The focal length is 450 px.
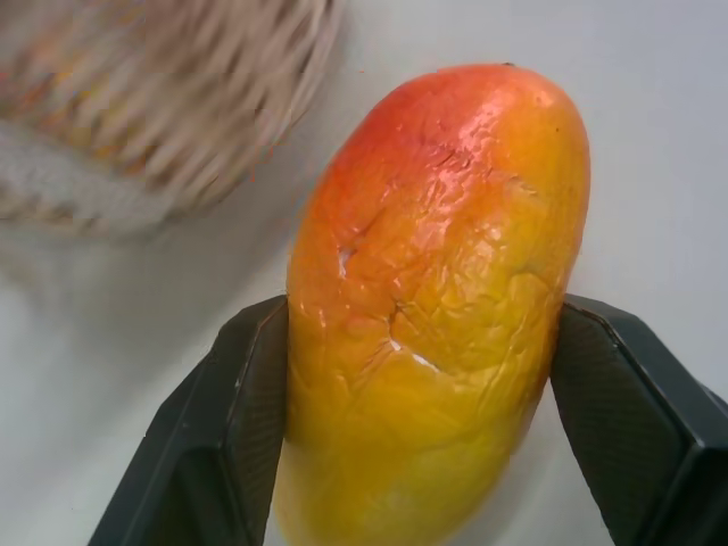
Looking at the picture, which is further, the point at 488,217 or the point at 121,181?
the point at 121,181

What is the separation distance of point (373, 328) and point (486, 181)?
0.030m

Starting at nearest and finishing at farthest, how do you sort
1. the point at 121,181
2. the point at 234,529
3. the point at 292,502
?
the point at 234,529, the point at 292,502, the point at 121,181

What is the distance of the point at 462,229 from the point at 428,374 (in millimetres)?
24

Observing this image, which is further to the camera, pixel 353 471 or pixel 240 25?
pixel 240 25

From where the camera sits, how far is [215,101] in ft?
0.379

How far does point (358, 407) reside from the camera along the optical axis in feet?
0.235

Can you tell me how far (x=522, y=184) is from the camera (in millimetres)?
73

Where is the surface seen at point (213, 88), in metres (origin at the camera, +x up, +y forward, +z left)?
(0.047, 0.113, 0.038)

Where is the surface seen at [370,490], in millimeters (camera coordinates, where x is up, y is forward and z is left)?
(-36, 74, -1)

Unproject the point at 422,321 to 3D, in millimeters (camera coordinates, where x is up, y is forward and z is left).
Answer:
(-7, 70, -9)

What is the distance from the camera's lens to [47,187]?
0.112 metres

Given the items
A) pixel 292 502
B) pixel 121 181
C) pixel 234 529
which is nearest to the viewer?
pixel 234 529

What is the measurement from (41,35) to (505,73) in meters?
0.087

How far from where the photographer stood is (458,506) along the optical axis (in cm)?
7.4

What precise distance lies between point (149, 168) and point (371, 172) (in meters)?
0.070

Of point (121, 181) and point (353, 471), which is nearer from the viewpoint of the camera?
point (353, 471)

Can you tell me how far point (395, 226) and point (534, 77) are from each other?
0.124 ft

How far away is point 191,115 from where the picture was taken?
11.4cm

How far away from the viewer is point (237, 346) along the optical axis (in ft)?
0.233

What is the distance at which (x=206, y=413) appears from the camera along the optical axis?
62 mm

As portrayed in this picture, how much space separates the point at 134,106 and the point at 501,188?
0.280ft

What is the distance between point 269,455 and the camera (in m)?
0.072
